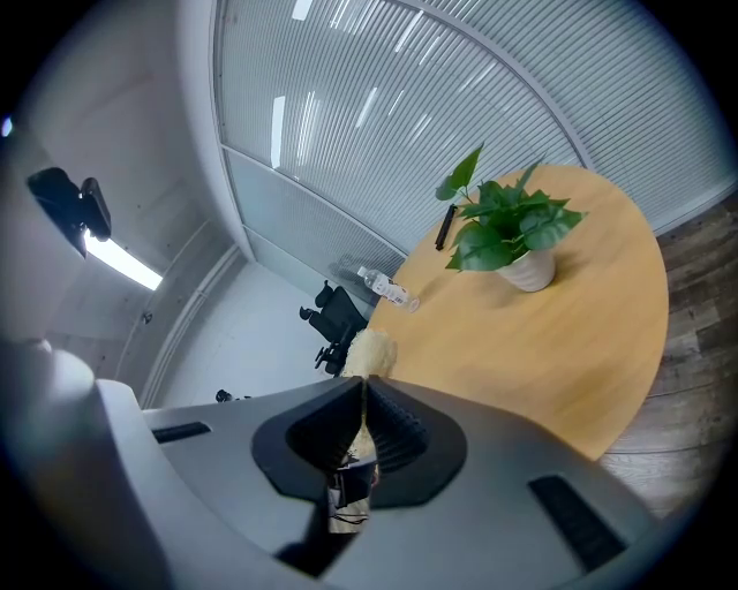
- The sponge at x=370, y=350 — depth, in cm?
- 11.9 centimeters.
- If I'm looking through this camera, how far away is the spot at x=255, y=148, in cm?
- 90.6 centimeters.
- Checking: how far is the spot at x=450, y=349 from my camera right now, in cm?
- 34.2 centimeters.
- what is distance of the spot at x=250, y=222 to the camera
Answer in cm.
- 190.7 centimeters.
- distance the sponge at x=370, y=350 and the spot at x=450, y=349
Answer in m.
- 0.295 meters.
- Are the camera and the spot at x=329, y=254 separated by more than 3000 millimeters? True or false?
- False.
